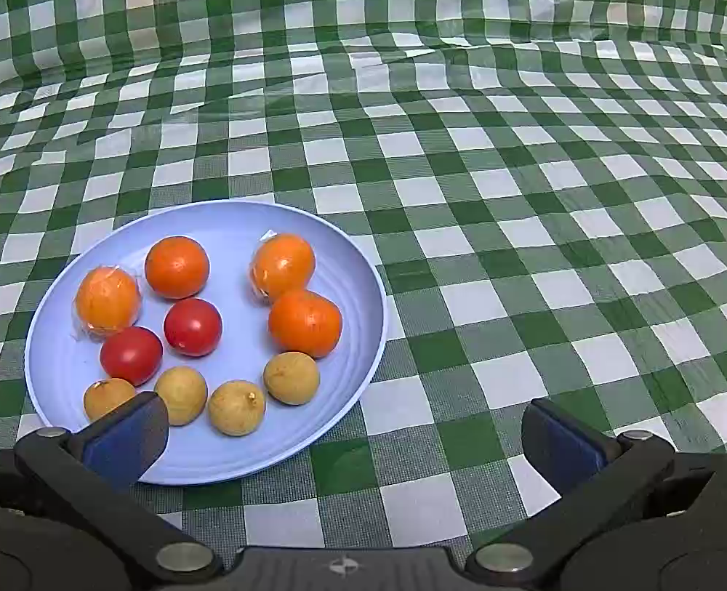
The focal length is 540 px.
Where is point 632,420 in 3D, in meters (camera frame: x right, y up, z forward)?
(0.143, -0.067, 0.258)

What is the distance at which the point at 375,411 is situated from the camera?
0.266m

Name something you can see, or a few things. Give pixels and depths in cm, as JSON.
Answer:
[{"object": "checked cloth", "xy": [605, 258], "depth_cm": 34.9}, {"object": "light blue plate", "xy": [60, 360], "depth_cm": 27.2}]

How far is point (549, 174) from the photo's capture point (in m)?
0.414

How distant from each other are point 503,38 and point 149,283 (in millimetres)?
537

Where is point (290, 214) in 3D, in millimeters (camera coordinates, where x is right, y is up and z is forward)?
(-46, 51, 341)

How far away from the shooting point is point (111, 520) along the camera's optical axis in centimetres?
6.2

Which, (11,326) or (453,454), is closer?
(453,454)

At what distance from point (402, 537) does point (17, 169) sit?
45.1cm

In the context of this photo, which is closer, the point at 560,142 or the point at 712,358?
the point at 712,358

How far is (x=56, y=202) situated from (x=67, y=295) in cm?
14.5

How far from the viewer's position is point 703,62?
597 mm

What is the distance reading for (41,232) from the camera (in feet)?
1.215

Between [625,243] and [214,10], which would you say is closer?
[625,243]

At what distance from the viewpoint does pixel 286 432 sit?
0.250 m

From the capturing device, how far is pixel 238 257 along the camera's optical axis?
0.338 metres

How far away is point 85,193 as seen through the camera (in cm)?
39.9

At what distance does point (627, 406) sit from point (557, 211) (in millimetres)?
173
